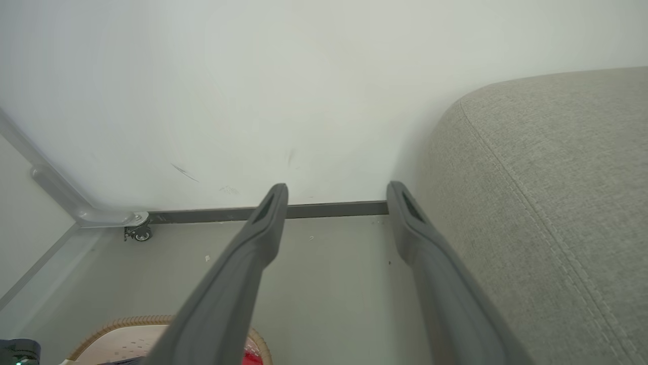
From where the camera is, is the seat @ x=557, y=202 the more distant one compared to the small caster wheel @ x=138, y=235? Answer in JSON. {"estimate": false}
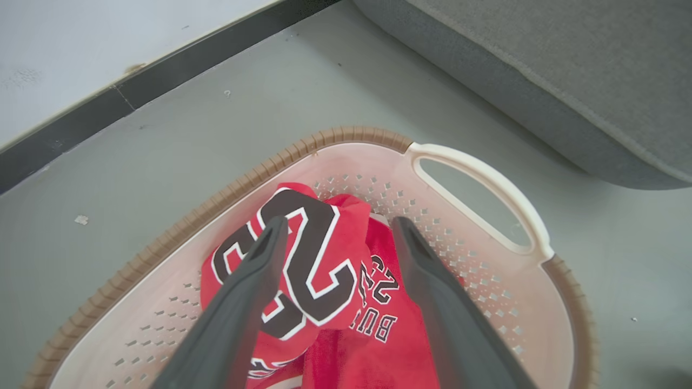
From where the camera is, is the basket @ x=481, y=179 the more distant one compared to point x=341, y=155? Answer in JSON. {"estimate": false}
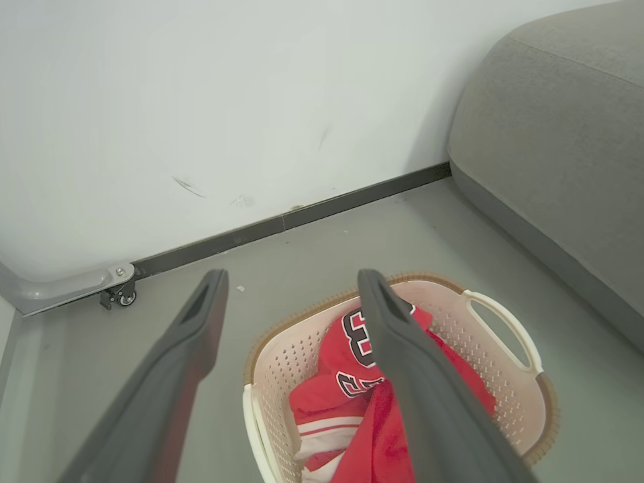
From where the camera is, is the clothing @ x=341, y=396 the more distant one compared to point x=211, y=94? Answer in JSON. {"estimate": false}
